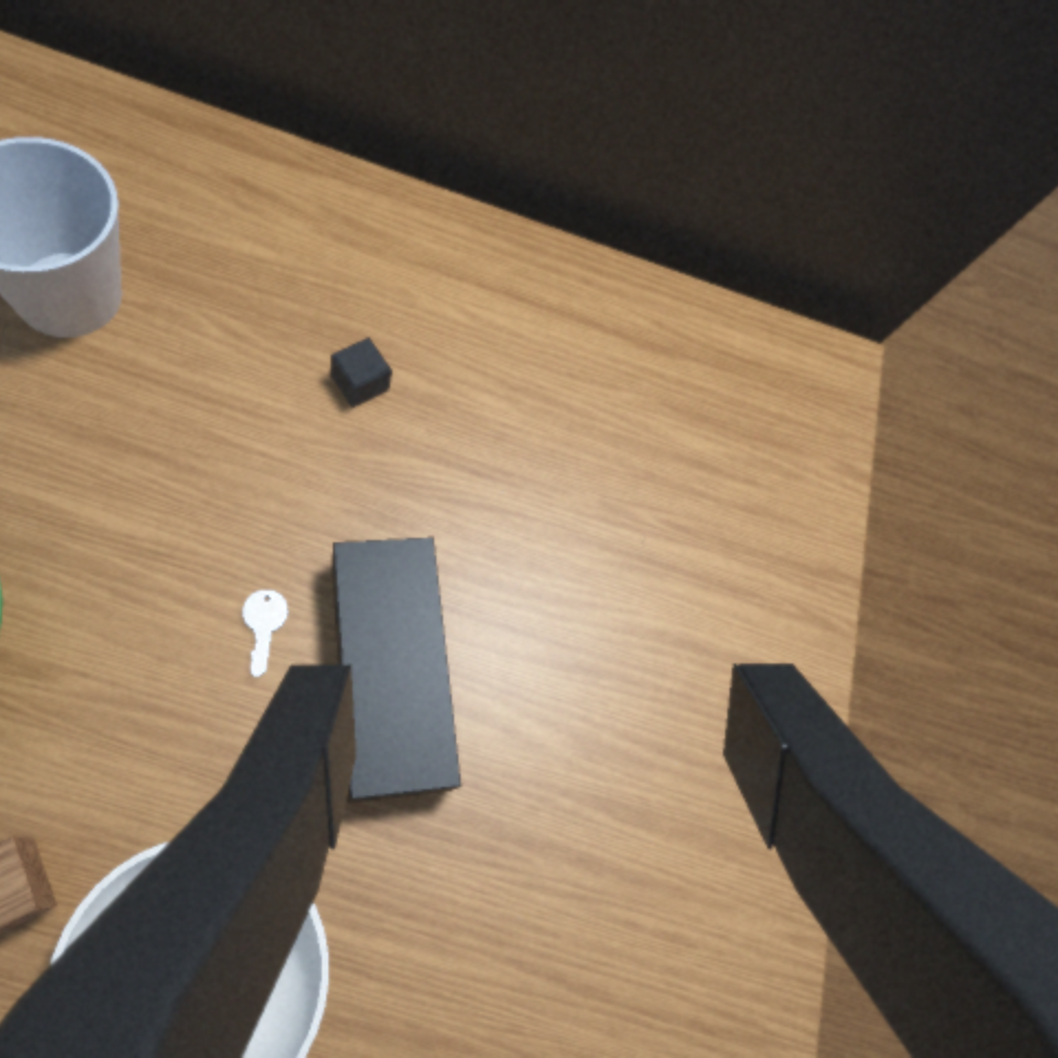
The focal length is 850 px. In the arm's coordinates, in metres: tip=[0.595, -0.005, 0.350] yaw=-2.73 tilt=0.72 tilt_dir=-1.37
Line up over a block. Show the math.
Block: pixel (395, 668)
Going straight down, the gripper lands at: (377, 808)
Error right in the picture ≈ 0.004 m
Error up in the picture ≈ 0.064 m
Picture right, in the arm's axes = (cos(yaw), sin(yaw)) = (cos(-2.73), sin(-2.73)) = (-0.916, -0.400)
Picture up, in the arm's axes = (-sin(yaw), cos(yaw)) = (0.400, -0.916)
Move = error right · picture right + error up · picture up = 0.004 · (-0.916, -0.400) + 0.064 · (0.400, -0.916) = (0.022, -0.060) m
New position = tip + move = (0.595, -0.005) + (0.022, -0.060) = (0.617, -0.065) m
Distance to move = √(0.022² + (-0.060)²) = 0.064 m
Already lined up (within 0.02 m)? 0.064 ≥ 0.02, so no
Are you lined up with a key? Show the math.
Key: pixel (263, 624)
Going straight down, the gripper lands at: (377, 808)
Error right in the picture ≈ -0.065 m
Error up in the picture ≈ 0.092 m
Picture right, in the arm's axes = (cos(yaw), sin(yaw)) = (cos(-2.73), sin(-2.73)) = (-0.916, -0.400)
Picture up, in the arm's axes = (-sin(yaw), cos(yaw)) = (0.400, -0.916)
Move = error right · picture right + error up · picture up = -0.065 · (-0.916, -0.400) + 0.092 · (0.400, -0.916) = (0.096, -0.058) m
New position = tip + move = (0.595, -0.005) + (0.096, -0.058) = (0.691, -0.063) m
Distance to move = √(0.096² + (-0.058)²) = 0.112 m
Lined up (within 0.02 m)? 0.112 ≥ 0.02, so no
